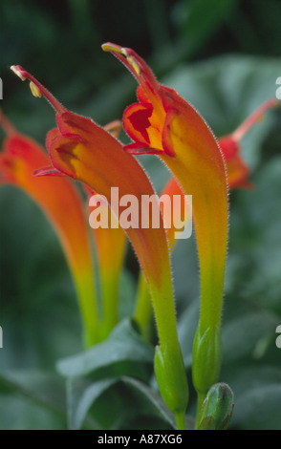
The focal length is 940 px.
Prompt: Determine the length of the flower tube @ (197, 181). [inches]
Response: It's about 2.7 in long.

